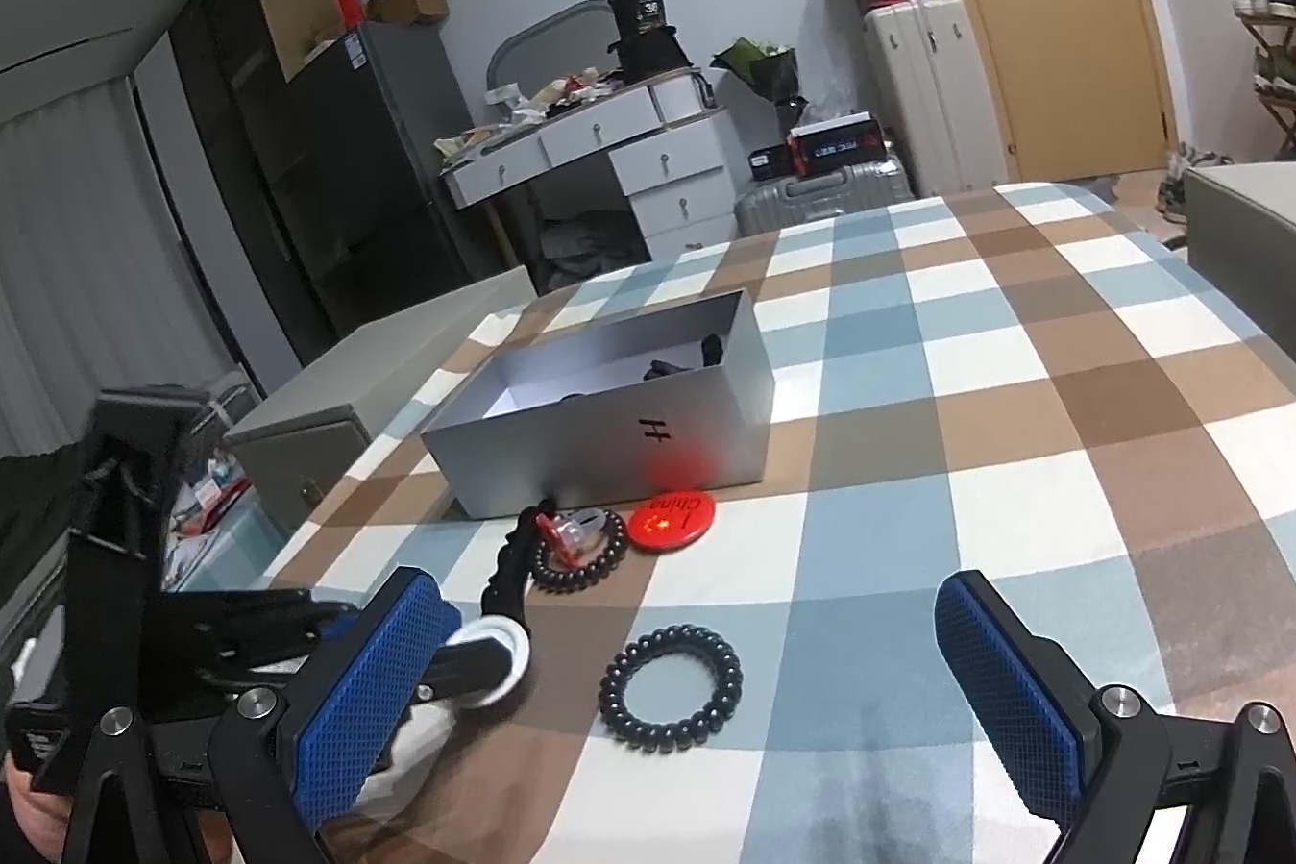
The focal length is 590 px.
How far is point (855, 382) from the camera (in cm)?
32.8
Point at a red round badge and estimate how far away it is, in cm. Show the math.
Pixel: (677, 518)
Edges: (627, 528), (714, 514)
Size in the image = √((714 − 627)² + (528 − 514)²) = 88 px
True size ≈ 4.1 cm
Distance from the camera = focal length × true size / size in the image = 590 × 4.1 / 88 = 27.5 cm
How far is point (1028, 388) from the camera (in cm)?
26.2
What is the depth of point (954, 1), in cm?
122.0
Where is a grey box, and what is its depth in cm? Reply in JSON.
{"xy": [512, 440], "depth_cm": 29.3}
